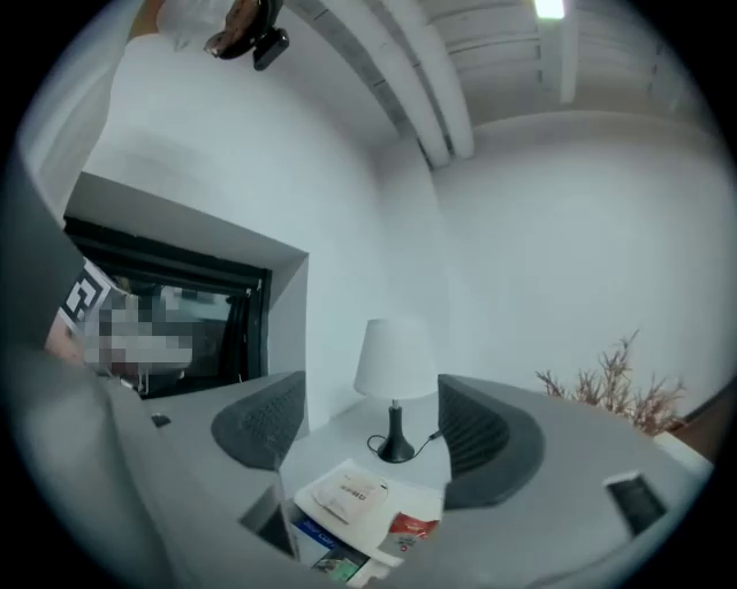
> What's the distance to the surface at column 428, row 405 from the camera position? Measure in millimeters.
It's 619mm away.
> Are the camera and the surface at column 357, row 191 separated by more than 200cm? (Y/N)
N
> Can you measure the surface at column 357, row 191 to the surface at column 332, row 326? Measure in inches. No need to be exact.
roughly 31in
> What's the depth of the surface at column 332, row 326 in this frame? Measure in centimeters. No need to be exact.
The camera is 63cm from the surface at column 332, row 326.
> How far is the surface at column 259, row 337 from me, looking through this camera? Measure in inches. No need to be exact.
25in from the camera.
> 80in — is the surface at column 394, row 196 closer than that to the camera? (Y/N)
Y
